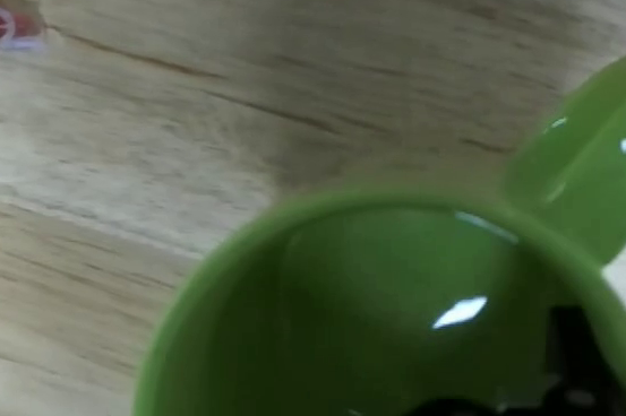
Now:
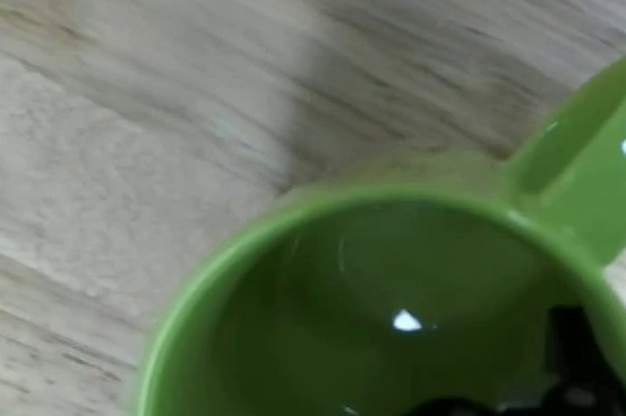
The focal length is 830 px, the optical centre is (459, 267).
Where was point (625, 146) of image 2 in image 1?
moved
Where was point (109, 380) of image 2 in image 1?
out of view
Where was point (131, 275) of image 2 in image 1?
out of view
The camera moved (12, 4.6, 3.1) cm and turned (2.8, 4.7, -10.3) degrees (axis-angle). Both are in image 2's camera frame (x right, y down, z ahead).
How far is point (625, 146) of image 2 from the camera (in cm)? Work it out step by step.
In image 1: it moved, so can't triangulate
Estimated depth ≈ 15.2 cm
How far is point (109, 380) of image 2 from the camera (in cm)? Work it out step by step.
In image 1: out of view, so can't triangulate
Estimated depth ≈ 24.5 cm
